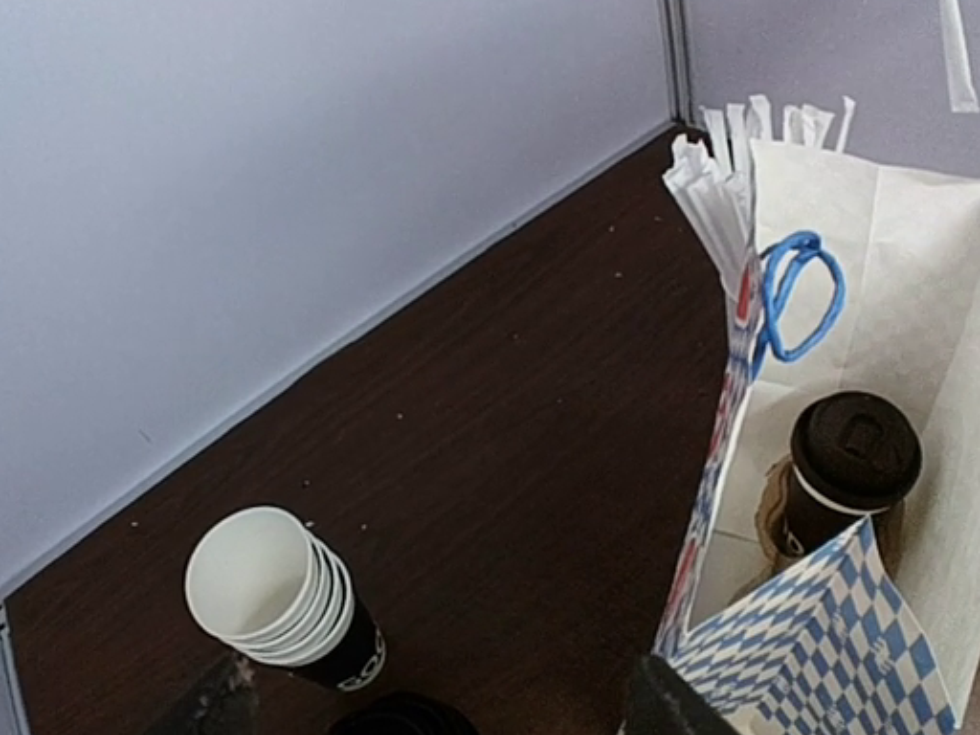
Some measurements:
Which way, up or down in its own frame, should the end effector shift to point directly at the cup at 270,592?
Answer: down
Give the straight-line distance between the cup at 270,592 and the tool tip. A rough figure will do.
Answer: 310 millimeters
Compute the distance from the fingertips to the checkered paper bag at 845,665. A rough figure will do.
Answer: 194 millimeters
